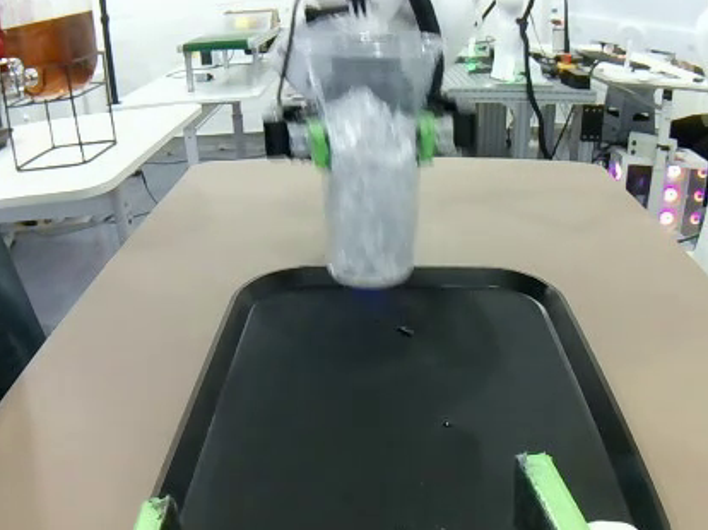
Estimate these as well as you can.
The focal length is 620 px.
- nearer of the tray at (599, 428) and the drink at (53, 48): The tray
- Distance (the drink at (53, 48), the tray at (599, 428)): 36 inches
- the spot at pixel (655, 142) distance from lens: 94 inches
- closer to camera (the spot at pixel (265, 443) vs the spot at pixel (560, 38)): The spot at pixel (265, 443)
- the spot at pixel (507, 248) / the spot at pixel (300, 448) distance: 13 inches
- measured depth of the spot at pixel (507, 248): 23 inches
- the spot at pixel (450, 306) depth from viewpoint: 19 inches
